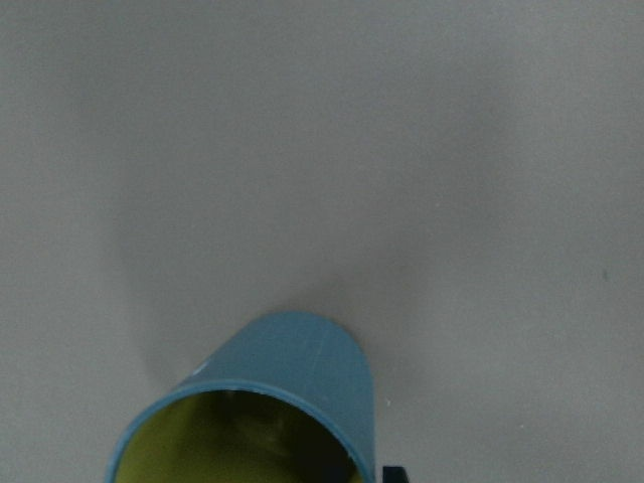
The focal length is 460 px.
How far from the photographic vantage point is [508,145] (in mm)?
205

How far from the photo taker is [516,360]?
0.703 ft

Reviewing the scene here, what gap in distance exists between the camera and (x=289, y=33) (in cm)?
21.1

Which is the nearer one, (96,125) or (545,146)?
(545,146)

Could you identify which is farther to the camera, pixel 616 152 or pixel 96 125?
pixel 96 125

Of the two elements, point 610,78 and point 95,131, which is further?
point 95,131

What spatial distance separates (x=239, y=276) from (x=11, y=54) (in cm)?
15.7

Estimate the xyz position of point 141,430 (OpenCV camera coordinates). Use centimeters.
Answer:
(-5.7, 6.0, 14.7)

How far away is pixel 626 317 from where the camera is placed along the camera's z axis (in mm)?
207

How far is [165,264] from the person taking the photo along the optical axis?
23.0 centimetres

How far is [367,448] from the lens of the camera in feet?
0.447

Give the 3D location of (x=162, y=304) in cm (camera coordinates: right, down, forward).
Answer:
(-8.0, 3.2, 23.2)

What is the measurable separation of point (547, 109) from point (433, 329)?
0.362 ft

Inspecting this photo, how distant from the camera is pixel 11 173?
0.768ft

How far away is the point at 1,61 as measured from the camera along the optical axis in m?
0.229

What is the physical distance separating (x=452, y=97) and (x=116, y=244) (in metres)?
0.175

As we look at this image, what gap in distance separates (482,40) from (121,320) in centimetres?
21.7

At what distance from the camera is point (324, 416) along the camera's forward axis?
0.130 m

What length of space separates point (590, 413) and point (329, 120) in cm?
18.1

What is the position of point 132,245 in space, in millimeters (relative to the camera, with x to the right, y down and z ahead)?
(-94, 3, 231)

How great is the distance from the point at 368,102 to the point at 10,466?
27.1 cm
